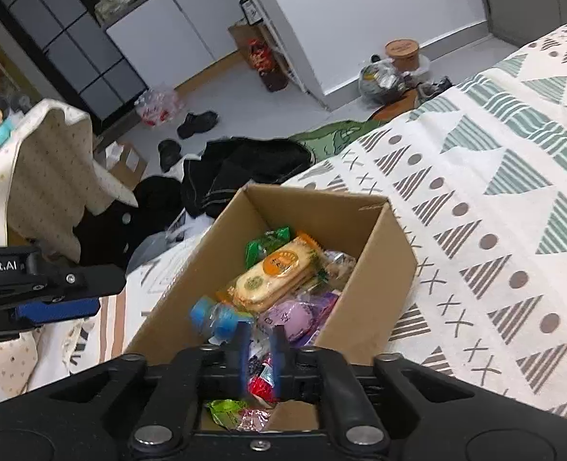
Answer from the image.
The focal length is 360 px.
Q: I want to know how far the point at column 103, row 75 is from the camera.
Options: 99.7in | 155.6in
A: 99.7in
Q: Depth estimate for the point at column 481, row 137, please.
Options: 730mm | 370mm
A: 370mm
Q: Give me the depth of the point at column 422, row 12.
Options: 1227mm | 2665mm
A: 1227mm
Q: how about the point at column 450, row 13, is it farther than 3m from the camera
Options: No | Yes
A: No
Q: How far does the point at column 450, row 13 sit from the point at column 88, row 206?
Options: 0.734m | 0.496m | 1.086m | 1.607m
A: 1.607m
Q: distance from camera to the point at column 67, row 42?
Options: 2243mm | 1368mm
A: 2243mm
